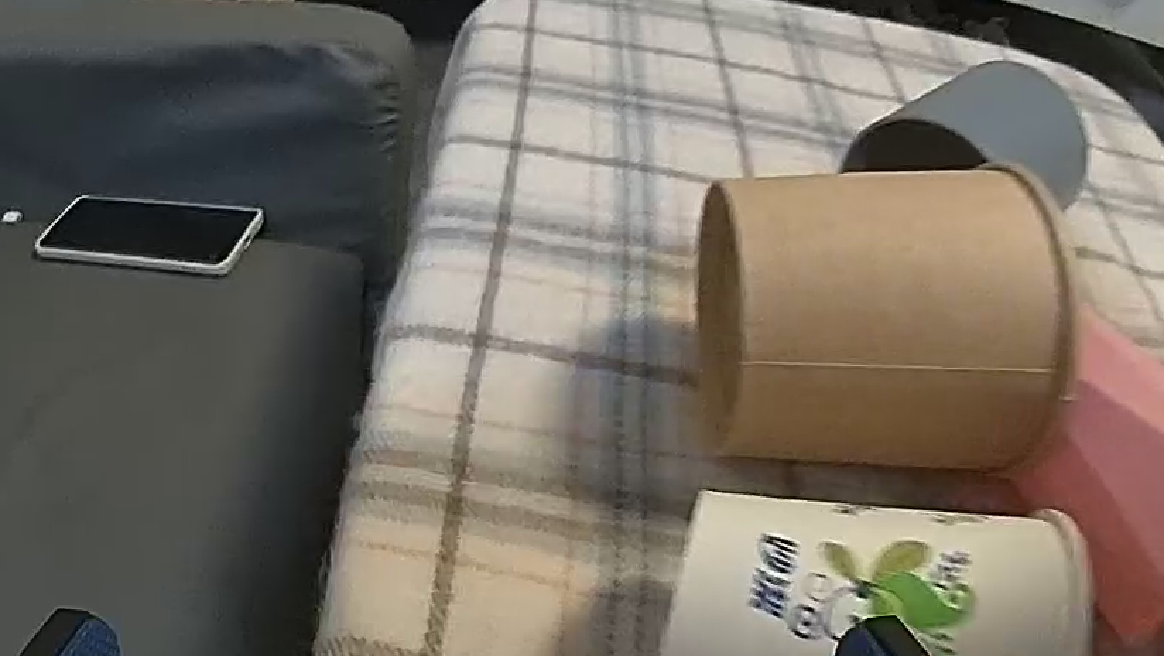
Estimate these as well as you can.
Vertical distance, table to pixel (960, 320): 2.6 in.
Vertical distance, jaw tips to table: 2.8 in.
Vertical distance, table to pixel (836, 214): 2.9 in.
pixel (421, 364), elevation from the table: 0.0 in.
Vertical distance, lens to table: 7.6 in.
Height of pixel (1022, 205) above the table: 3.2 in.
